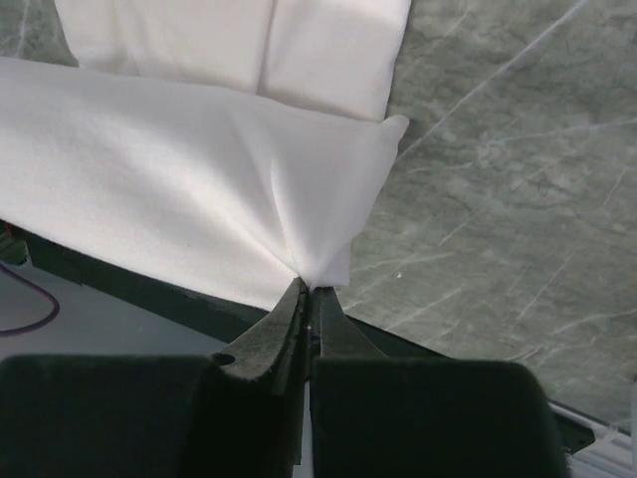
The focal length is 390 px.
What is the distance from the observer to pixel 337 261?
146mm

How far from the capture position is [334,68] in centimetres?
26.3

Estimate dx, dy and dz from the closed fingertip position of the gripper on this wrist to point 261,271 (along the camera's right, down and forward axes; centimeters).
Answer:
(-2.0, -0.5, 0.2)

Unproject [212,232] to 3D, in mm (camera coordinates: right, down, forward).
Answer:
(-45, -2, 153)

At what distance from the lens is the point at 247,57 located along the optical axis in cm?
26.2

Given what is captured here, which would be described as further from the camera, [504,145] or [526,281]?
[526,281]

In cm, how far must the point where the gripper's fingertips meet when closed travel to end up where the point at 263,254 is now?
2.2

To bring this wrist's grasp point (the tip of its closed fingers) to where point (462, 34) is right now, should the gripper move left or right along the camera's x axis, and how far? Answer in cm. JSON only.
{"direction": "right", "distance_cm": 8.9}

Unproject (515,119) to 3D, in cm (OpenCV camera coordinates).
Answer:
(12.6, -7.8, 25.9)

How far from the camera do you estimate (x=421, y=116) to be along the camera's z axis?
0.272 metres

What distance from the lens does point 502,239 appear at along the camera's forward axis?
1.020 ft

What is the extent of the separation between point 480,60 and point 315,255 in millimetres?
186

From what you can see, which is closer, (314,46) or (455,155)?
(314,46)

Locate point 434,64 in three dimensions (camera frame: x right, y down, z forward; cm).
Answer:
(7.0, -11.2, 25.2)

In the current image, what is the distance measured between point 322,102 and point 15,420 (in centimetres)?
26.7

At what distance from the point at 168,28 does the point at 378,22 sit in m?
0.143

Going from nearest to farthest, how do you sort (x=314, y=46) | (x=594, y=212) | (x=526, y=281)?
1. (x=314, y=46)
2. (x=594, y=212)
3. (x=526, y=281)

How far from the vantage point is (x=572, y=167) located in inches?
10.53

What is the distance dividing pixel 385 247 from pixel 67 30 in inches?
11.92

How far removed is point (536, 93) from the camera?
9.73 inches

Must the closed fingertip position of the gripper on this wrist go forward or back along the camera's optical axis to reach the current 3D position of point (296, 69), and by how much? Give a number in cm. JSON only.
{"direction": "forward", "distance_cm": 11.7}

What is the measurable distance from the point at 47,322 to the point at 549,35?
595 mm

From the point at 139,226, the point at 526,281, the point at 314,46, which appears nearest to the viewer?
the point at 139,226

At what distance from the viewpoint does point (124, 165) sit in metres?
0.156

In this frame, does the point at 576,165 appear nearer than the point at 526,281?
Yes

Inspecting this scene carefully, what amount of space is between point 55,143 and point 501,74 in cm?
24.7

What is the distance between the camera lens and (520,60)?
239 millimetres
